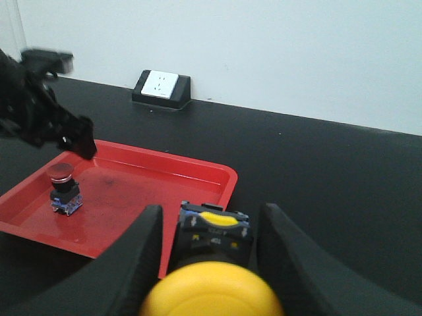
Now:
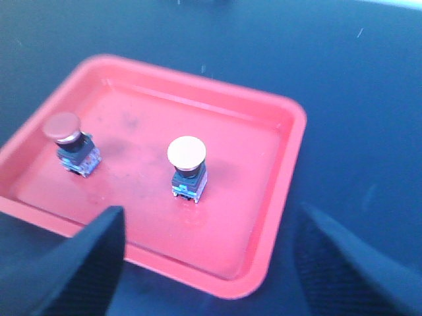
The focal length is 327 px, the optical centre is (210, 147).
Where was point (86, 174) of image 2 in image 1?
[69, 214]
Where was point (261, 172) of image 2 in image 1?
hidden
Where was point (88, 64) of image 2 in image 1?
hidden
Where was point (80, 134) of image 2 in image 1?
[71, 178]
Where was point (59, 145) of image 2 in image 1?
[55, 185]
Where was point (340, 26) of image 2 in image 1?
[267, 128]
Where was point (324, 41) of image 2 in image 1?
[255, 137]
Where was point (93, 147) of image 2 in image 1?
[79, 192]
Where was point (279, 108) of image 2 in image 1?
[219, 170]
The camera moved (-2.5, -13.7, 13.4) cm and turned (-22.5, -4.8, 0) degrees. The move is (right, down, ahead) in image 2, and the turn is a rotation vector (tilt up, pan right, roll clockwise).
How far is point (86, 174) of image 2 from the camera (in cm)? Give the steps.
In image 1: (69, 214)
Lens distortion: small
Corrected for the turn = (69, 214) rotated by (22.5, 4.8, 0) degrees = (101, 84)
Shift in y = 84 − 174 = -90 px
Pixels from centre = 84 − 147 = -63 px
Depth = (focal length × move down − pixels from centre × move ahead) ÷ shift = (327 × (-13.7) − (-63) × 13.4) ÷ (-90) = (-4479.9 − (-844.2)) ÷ (-90) = -3635.7 ÷ (-90) = 40.4 cm
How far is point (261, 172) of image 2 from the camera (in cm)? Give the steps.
In image 1: hidden, so can't triangulate
Depth ≈ 40.4 cm
